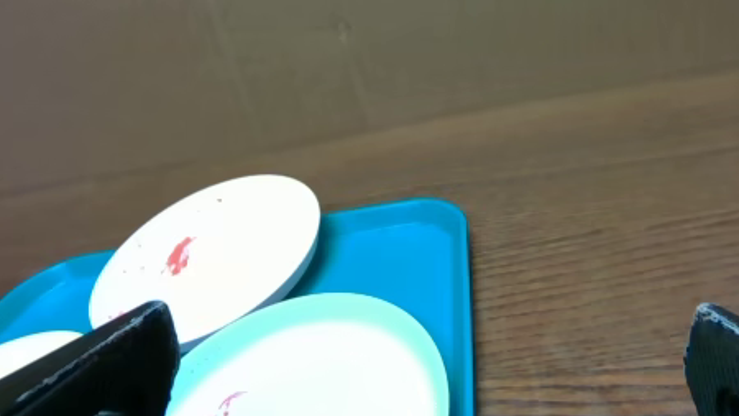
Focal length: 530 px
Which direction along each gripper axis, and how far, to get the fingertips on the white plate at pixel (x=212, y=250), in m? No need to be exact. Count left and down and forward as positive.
(+0.19, +0.21, +0.30)

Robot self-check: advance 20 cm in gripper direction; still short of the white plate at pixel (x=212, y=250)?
yes

